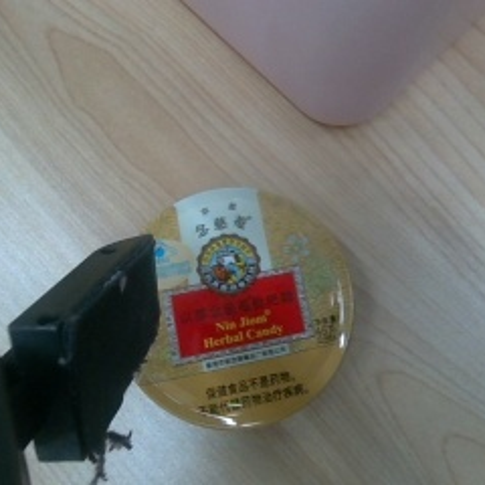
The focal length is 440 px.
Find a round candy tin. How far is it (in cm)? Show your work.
Location: (253, 277)
Opposite edges: (240, 427), (256, 191)
Size in pixels = sqrt((256 - 240)**2 + (427 - 191)**2) = 237 px
Real size ~ 6.8 cm
Depth = focal length * real size / size in pixels = 440 * 6.8 / 237 = 12.6 cm
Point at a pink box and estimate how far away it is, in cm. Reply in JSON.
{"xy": [340, 51], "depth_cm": 11.9}
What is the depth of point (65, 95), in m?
0.16
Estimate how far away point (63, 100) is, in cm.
16.0
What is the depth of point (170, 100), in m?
0.16
